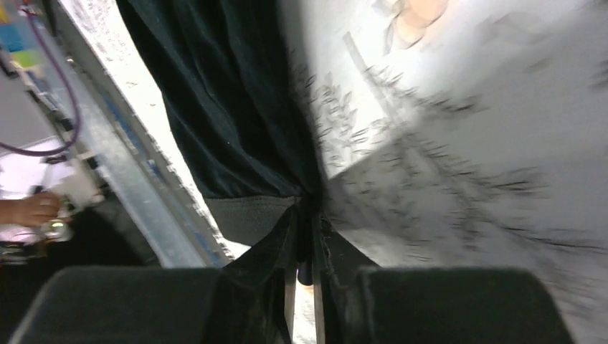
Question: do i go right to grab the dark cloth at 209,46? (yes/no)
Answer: No.

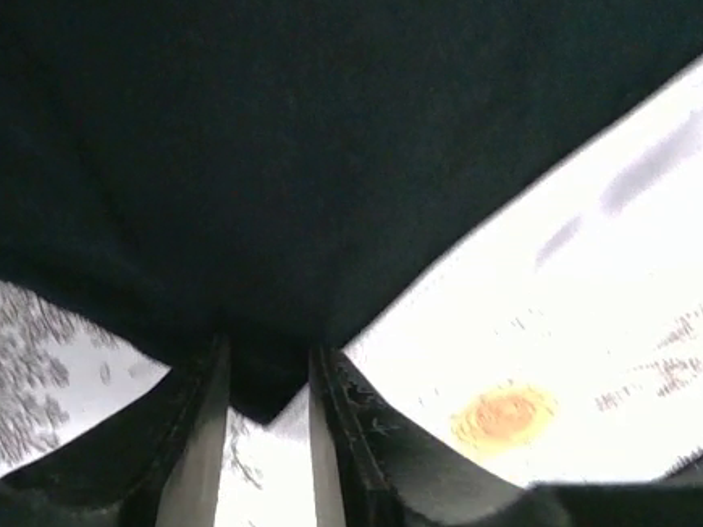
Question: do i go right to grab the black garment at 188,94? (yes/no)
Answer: No.

